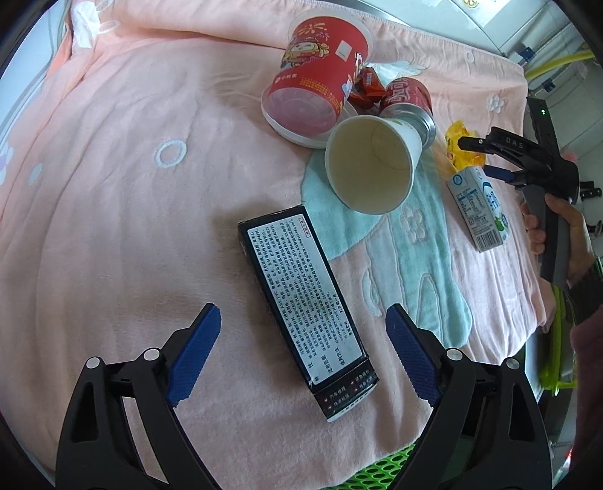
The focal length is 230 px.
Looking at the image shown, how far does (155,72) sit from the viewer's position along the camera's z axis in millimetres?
159

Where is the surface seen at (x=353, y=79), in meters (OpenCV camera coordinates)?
(0.040, -0.133, 0.152)

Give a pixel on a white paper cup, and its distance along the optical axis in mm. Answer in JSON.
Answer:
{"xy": [371, 166], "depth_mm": 151}

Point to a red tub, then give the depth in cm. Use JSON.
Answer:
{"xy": [317, 72], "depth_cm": 12.9}

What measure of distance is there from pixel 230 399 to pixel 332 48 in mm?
248

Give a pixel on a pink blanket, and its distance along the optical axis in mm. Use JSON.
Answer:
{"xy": [113, 158], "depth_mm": 124}

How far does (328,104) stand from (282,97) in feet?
0.106

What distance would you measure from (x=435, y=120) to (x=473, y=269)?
0.910 ft

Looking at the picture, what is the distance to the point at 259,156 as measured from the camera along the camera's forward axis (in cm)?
16.8

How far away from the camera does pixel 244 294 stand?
0.133m

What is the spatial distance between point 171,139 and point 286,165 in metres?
0.096

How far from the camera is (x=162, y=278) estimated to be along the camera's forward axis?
11.8 cm

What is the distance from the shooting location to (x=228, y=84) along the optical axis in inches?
7.25

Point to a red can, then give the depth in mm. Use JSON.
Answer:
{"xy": [409, 102], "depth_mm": 183}

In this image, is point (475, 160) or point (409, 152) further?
point (475, 160)

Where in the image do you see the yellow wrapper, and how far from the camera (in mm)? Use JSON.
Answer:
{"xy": [453, 134], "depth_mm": 232}

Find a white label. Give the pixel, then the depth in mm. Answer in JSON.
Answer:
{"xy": [302, 290], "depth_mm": 127}

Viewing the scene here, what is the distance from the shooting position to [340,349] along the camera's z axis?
0.124 m

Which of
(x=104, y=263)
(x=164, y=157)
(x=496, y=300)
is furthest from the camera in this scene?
(x=496, y=300)

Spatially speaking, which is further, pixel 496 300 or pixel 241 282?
pixel 496 300

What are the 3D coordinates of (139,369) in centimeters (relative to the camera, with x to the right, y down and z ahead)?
(-5.7, 4.4, 5.7)

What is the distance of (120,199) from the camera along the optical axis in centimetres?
11.9

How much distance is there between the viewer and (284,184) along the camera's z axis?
6.62 inches
